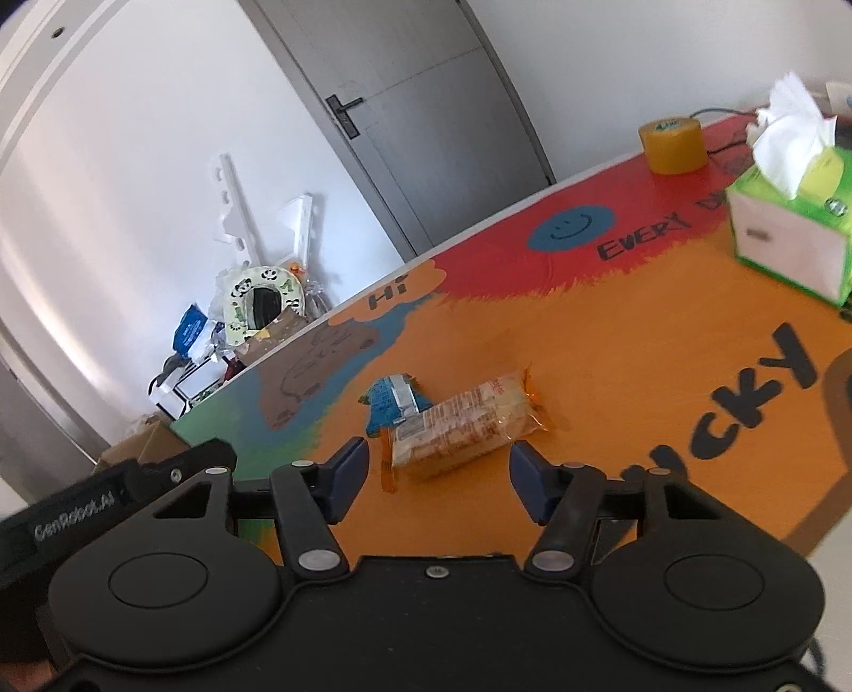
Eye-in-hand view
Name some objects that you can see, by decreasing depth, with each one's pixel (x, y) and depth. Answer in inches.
1. blue plastic packet: [193, 321]; 71.4 in
2. white plastic bracket: [296, 215]; 65.8 in
3. cardboard box: [288, 323]; 65.1 in
4. white plastic bracket: [238, 230]; 62.5 in
5. gray door: [424, 107]; 61.8 in
6. yellow tape roll: [671, 146]; 13.4 in
7. cardboard box: [157, 443]; 9.4 in
8. clear plastic snack package: [467, 426]; 8.5 in

